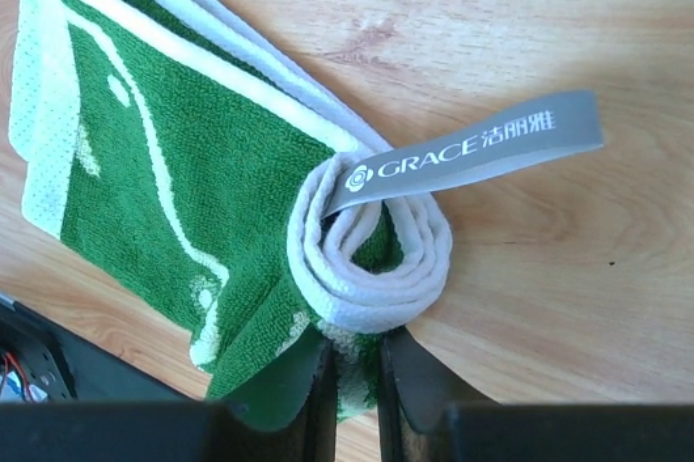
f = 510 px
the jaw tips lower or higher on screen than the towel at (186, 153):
lower
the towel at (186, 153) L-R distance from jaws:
6 cm left
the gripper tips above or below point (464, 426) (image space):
above
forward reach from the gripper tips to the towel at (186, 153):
5 cm
